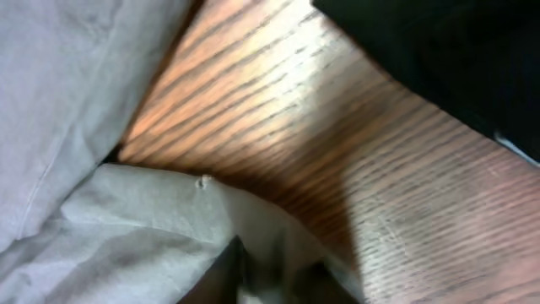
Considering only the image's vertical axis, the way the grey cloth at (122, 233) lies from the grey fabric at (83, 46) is down.
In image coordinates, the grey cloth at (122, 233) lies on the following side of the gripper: left.
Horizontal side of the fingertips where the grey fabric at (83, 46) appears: left
